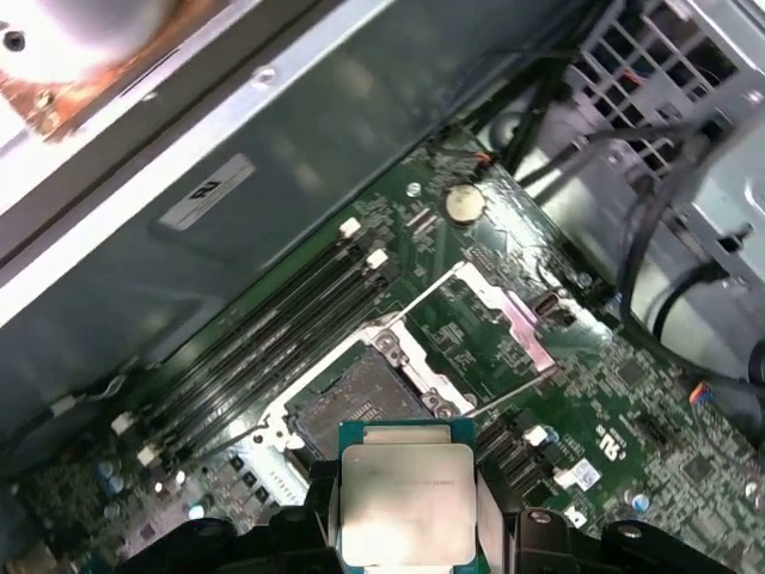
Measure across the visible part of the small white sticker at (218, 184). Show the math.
Real size ≈ 3.0 cm
Endpoints: (170, 226), (248, 159)
Size in pixels = √((248 - 170)² + (226 - 159)²) = 103 px
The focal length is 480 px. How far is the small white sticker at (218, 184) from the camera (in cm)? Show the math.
Depth = focal length · real size / size in pixels = 480 · 3.0 / 103 = 14.0 cm
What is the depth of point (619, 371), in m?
0.244
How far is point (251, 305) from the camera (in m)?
0.249
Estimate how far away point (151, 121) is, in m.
0.101
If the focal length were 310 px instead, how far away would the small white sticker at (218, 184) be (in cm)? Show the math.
Depth = focal length · real size / size in pixels = 310 · 3.0 / 103 = 9.0 cm
